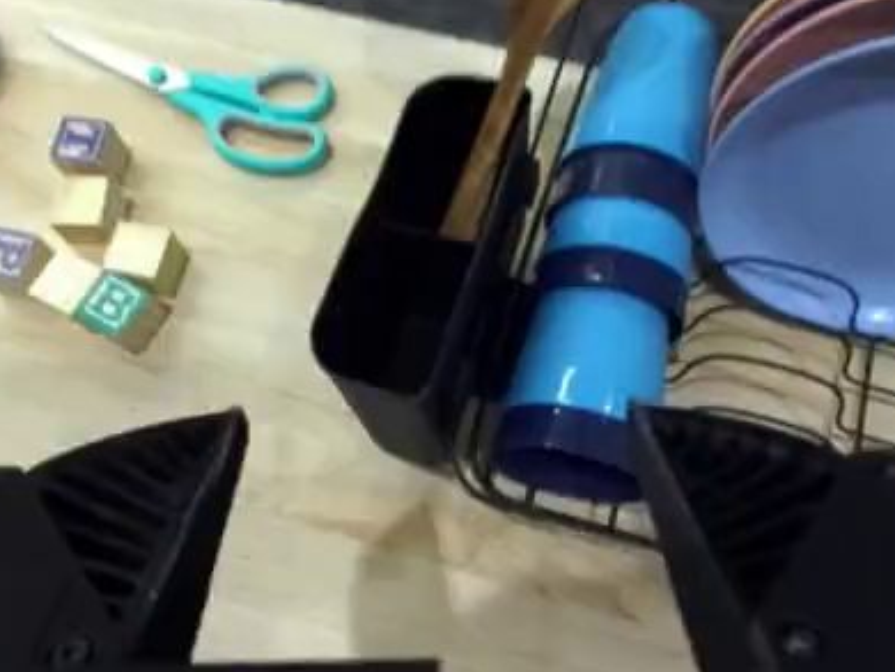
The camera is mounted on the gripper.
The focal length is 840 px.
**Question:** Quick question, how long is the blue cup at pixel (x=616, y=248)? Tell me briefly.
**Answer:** Looks like 10.3 inches.

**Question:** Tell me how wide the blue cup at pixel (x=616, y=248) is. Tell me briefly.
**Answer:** Just about 2.6 inches.

